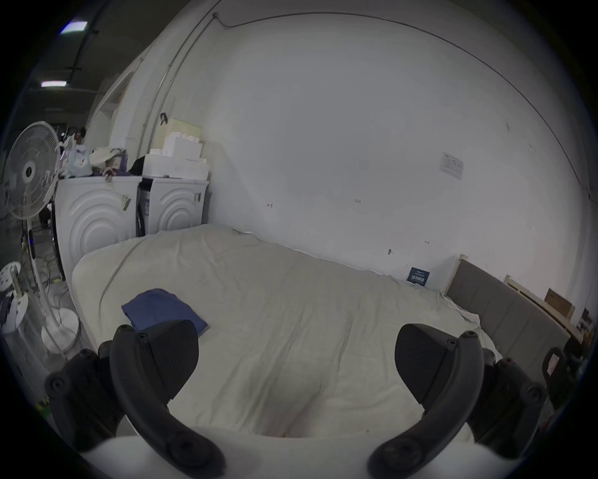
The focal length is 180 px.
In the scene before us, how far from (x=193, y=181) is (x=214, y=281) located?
0.983 metres

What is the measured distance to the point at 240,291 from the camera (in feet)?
2.034

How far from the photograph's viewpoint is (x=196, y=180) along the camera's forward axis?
4.000 feet

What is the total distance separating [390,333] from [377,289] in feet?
1.212

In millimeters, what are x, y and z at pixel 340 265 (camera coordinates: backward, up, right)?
(-1167, -174, 281)

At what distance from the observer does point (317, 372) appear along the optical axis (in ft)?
1.193

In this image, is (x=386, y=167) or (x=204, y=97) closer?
(x=386, y=167)

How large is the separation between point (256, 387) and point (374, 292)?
2.506 feet

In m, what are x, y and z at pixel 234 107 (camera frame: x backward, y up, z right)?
(-1.275, 1.246, -0.606)

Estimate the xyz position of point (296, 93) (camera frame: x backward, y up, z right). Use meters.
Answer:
(-1.123, 1.204, -0.025)

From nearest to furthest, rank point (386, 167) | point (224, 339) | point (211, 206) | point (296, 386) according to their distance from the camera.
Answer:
1. point (296, 386)
2. point (224, 339)
3. point (386, 167)
4. point (211, 206)

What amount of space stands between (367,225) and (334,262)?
14.28 inches

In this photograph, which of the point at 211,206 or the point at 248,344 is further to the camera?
the point at 211,206

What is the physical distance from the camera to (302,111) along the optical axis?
1.149 m

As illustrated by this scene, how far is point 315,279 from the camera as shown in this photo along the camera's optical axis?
87.6 centimetres

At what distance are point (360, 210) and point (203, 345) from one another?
3.861 ft

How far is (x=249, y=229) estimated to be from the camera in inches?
56.76

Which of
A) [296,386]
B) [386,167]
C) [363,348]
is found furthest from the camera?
[386,167]

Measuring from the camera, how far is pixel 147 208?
0.859 metres

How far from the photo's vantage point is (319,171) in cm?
121.6

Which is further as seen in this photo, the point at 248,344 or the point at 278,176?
the point at 278,176

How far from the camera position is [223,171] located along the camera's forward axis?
4.651 ft

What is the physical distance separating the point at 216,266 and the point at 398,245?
1184mm
